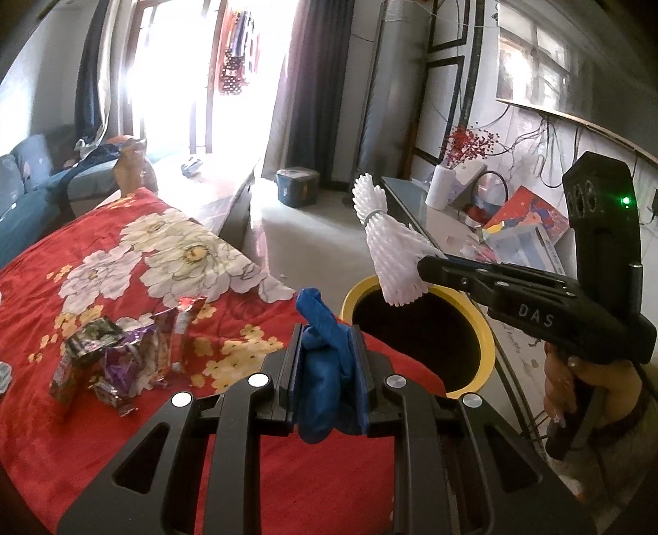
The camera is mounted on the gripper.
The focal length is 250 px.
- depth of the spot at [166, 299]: 26.4 centimeters.
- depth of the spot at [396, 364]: 23.9 centimeters.
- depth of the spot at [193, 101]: 170.4 centimeters.
